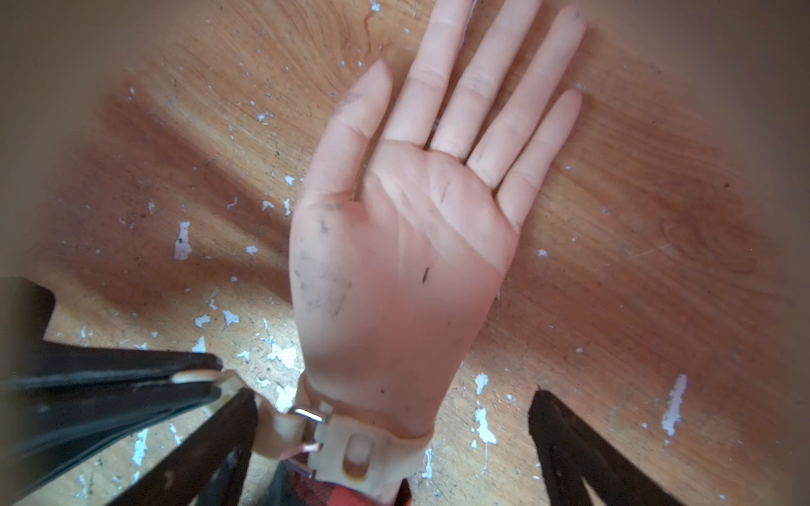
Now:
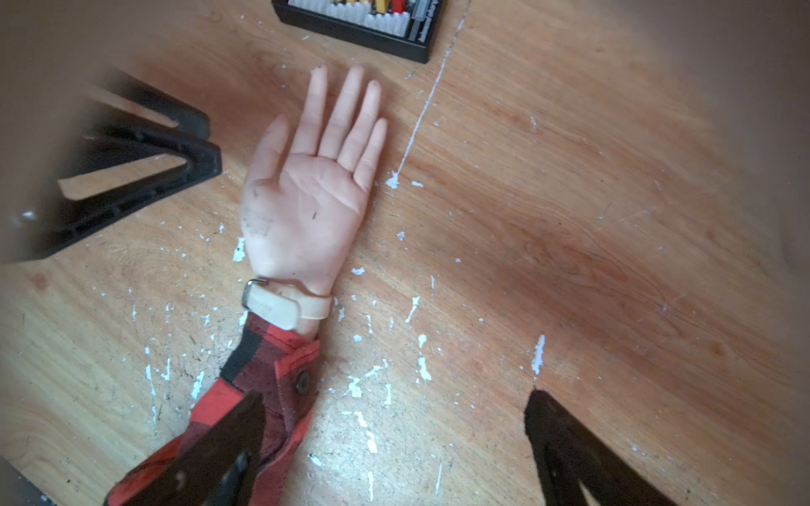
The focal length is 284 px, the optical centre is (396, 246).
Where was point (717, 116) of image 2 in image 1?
out of view
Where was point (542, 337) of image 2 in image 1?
[682, 377]
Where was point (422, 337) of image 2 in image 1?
[481, 377]
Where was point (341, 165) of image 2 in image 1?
moved
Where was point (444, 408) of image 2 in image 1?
[517, 485]
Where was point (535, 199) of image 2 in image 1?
[684, 142]
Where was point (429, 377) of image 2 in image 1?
[493, 439]
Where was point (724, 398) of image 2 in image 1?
out of view
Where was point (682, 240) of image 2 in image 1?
out of view
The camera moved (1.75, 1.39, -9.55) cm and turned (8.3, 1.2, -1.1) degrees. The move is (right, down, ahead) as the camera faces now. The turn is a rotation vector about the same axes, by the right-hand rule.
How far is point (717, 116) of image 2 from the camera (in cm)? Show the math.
Same point in image 1: out of view, so can't triangulate
Depth: about 24.0 cm
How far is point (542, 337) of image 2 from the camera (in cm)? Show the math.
Same point in image 1: (682, 377)
Lens distortion: small, but non-square pixels can throw off triangulation
Depth: about 22.4 cm
